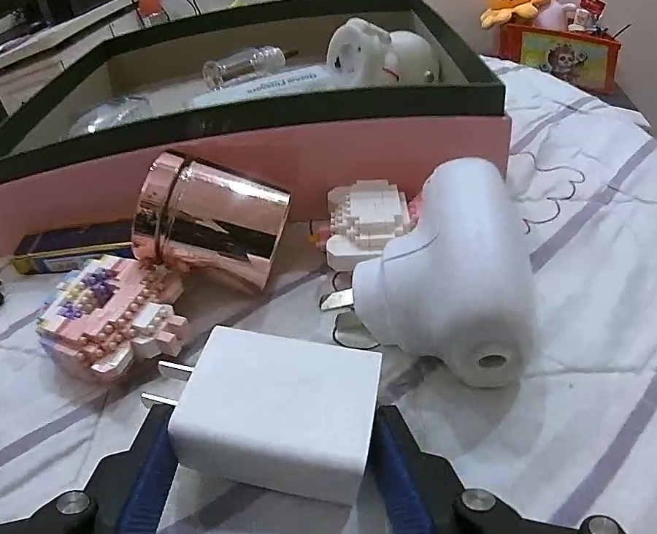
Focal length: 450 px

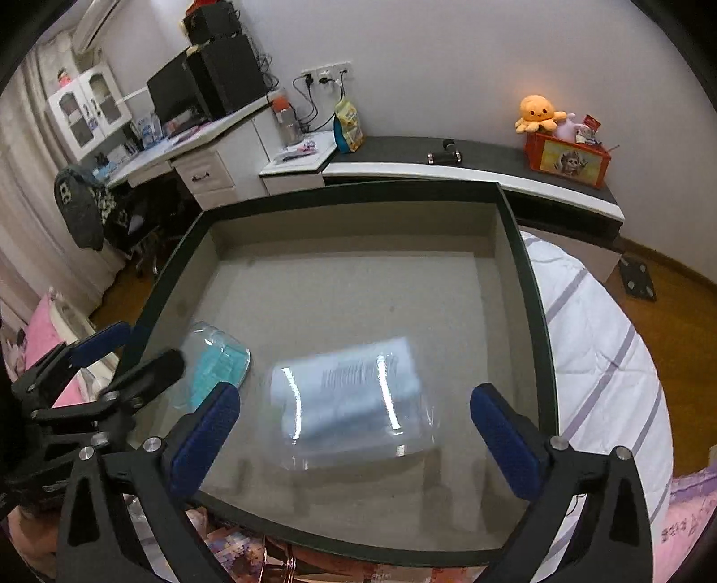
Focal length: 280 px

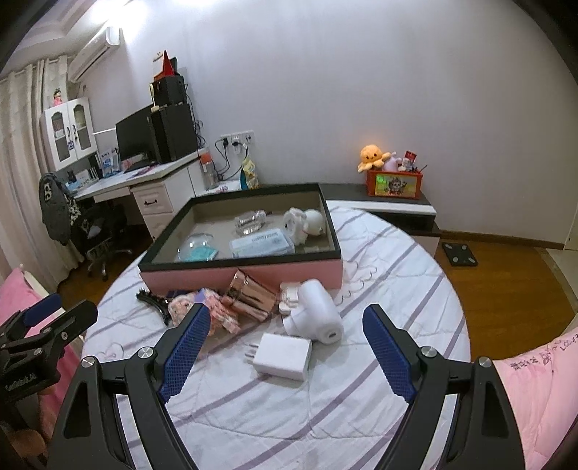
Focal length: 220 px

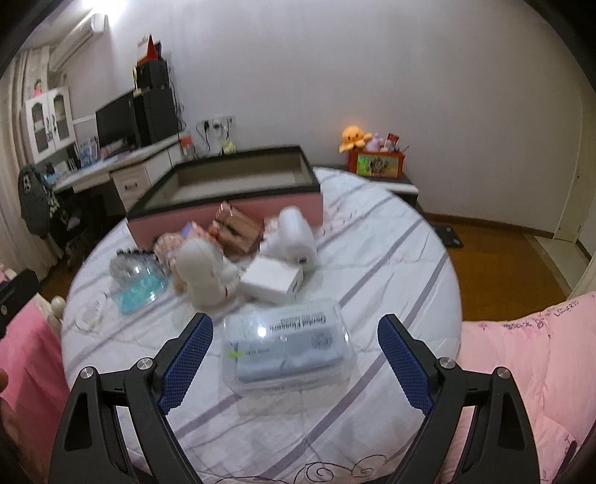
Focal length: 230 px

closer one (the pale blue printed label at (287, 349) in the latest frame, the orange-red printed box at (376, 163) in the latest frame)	pale blue printed label
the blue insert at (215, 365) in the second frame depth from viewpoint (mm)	187
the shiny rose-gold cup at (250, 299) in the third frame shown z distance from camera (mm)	233
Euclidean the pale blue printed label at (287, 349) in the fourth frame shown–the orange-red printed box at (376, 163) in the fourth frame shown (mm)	1302
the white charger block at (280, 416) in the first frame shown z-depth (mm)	103
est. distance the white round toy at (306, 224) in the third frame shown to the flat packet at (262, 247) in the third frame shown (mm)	76
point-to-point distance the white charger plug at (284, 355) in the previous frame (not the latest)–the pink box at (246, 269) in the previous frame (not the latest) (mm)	112
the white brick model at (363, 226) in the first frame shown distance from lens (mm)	158
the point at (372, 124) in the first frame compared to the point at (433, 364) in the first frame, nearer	point at (433, 364) in the first frame
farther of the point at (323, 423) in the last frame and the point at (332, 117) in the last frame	point at (332, 117) in the last frame
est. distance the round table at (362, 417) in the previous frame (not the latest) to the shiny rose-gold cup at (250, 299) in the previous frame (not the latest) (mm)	167
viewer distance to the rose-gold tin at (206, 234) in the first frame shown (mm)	150
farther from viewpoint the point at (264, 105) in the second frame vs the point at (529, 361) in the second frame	point at (264, 105) in the second frame
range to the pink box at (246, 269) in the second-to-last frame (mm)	261
